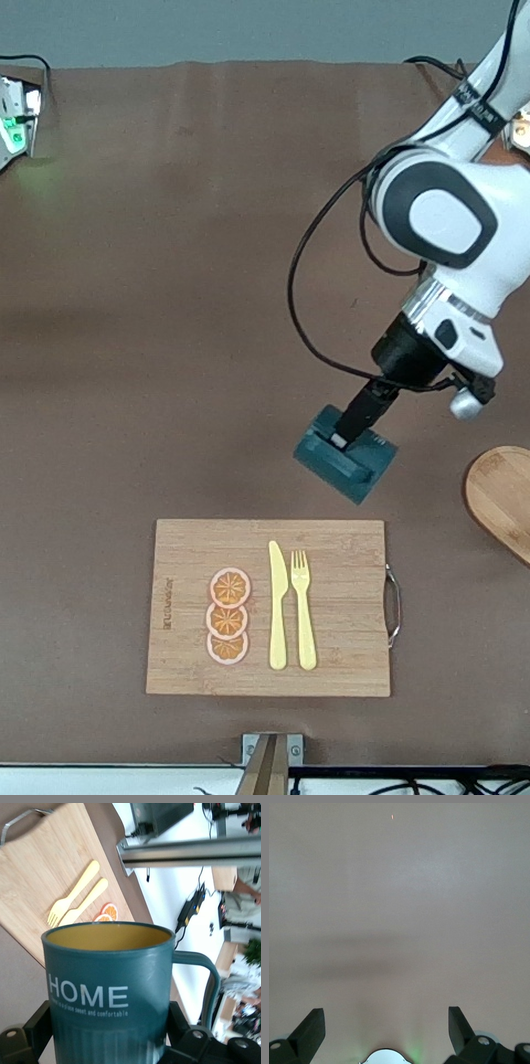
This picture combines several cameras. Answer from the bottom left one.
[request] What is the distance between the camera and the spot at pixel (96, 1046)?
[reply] ~10.6 centimeters
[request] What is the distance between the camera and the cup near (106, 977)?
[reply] ~9.6 centimeters
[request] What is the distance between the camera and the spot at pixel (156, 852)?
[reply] ~43.5 centimeters
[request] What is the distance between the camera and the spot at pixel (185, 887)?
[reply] ~85.8 centimeters
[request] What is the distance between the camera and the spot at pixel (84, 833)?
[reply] ~38.1 centimeters
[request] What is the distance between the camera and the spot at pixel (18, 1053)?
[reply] ~8.7 centimeters
